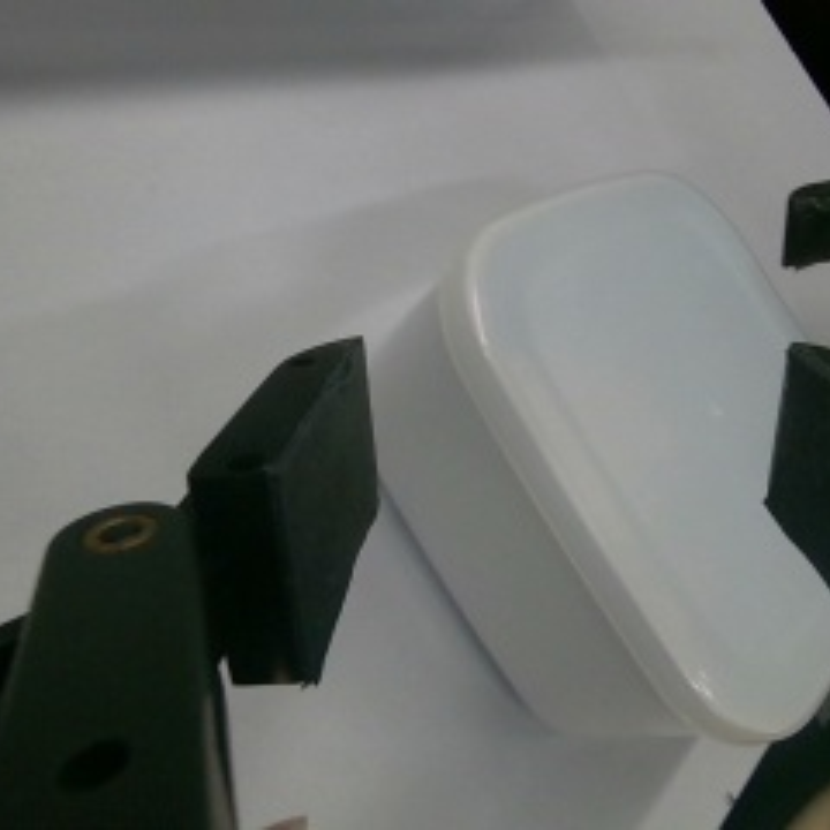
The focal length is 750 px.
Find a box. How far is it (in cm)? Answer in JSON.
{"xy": [620, 430], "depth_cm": 15.3}
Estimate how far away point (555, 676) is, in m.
0.171
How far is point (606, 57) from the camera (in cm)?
35.0
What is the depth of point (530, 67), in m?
0.306
